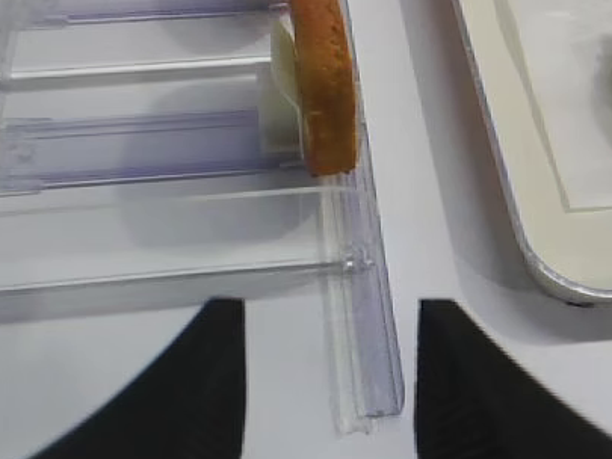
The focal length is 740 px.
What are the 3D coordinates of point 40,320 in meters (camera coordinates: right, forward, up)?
(-0.104, 0.300, -0.036)

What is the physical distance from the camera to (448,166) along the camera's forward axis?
0.317m

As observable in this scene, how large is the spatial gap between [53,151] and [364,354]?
16.7cm

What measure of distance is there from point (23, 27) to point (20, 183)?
0.299 feet

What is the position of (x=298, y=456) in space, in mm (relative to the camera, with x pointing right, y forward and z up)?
(-3, 271, -81)

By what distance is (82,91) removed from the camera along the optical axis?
13.66 inches

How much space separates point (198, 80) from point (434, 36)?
0.114 meters

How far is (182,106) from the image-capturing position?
34.1cm

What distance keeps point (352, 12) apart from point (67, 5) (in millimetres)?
144

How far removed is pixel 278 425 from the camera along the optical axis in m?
0.277

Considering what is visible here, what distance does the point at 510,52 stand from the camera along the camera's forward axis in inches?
13.01

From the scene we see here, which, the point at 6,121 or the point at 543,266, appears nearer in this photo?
the point at 543,266

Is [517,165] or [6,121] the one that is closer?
[517,165]

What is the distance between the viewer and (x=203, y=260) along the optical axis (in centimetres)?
30.5

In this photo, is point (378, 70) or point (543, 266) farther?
point (378, 70)

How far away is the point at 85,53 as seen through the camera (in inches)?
14.06

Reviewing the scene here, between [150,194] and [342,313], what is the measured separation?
99 mm

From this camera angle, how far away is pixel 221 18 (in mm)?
363

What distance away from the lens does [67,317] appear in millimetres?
300

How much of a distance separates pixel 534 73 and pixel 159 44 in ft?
0.583

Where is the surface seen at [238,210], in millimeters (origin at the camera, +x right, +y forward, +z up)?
(-29, 313, 8)
